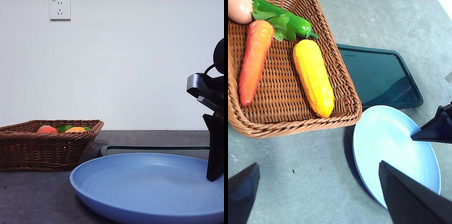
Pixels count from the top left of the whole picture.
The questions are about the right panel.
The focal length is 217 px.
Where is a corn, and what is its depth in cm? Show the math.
Pixel: (314, 78)
Edge pixels: (301, 83), (327, 74)
Apparent size = sqrt((327 - 301)^2 + (83 - 74)^2) = 28 px
Actual size: about 4.3 cm
Depth = focal length * actual size / apparent size = 217 * 4.3 / 28 = 33.3 cm
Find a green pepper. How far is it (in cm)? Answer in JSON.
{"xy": [301, 26], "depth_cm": 37.8}
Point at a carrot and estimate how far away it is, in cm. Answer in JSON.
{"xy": [254, 53], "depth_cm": 31.4}
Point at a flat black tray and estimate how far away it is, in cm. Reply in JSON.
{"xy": [378, 72], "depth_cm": 51.4}
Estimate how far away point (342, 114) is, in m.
0.335
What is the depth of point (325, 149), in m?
0.350
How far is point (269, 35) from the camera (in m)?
0.334
